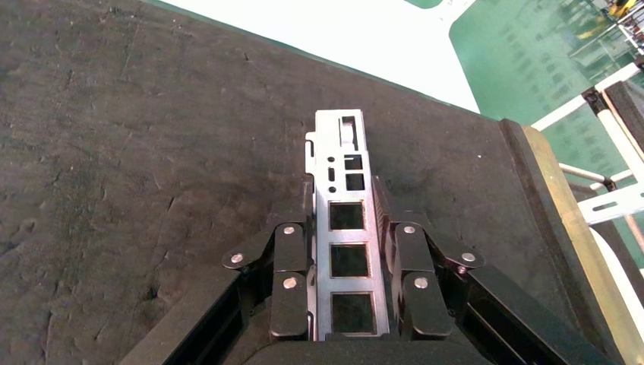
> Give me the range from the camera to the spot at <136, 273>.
about 13.5 centimetres
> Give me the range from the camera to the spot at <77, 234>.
about 13.2 centimetres
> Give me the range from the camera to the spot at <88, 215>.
about 13.6 centimetres
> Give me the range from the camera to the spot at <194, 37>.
about 20.5 centimetres
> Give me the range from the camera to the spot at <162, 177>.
about 15.7 centimetres
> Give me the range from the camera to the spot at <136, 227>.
about 14.2 centimetres
